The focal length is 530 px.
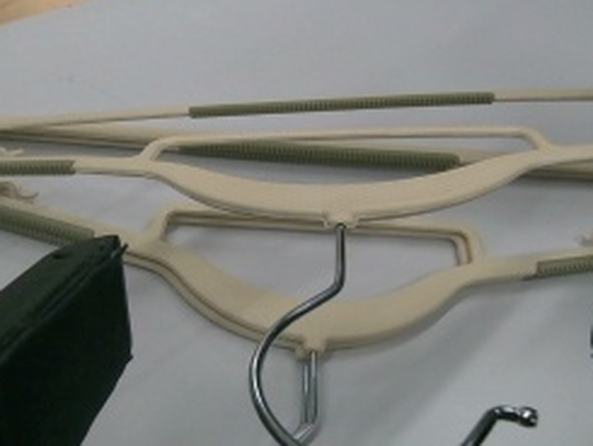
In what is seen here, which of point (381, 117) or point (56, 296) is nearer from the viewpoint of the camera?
point (56, 296)

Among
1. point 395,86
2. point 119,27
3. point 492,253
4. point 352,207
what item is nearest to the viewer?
point 352,207

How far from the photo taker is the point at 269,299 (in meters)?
0.224

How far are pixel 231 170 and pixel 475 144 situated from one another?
5.72 inches

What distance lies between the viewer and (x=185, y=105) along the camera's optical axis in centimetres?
32.3

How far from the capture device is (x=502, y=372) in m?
0.208

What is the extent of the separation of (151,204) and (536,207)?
0.656 ft

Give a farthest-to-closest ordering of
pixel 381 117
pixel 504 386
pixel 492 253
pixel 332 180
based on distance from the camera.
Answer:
pixel 381 117
pixel 332 180
pixel 492 253
pixel 504 386

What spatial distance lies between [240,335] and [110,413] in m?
0.056

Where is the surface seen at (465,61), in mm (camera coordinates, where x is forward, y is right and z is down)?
(379, 124, -117)

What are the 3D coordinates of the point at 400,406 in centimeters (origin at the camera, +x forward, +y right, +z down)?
(19.6, 3.9, 6.9)

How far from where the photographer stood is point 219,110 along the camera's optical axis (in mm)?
316

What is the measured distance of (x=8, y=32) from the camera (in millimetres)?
374

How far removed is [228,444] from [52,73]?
0.886 feet

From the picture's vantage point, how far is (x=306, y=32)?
39.6 cm

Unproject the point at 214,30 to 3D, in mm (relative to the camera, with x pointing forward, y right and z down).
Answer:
(392, -61, -144)

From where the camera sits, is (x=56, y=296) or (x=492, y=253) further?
(x=492, y=253)

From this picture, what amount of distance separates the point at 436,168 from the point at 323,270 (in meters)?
0.100

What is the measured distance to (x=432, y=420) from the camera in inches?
7.57

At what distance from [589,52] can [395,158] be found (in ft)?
0.735

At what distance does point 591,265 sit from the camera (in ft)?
0.802

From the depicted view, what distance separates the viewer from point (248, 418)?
19.0cm

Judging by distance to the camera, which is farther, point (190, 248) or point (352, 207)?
point (190, 248)
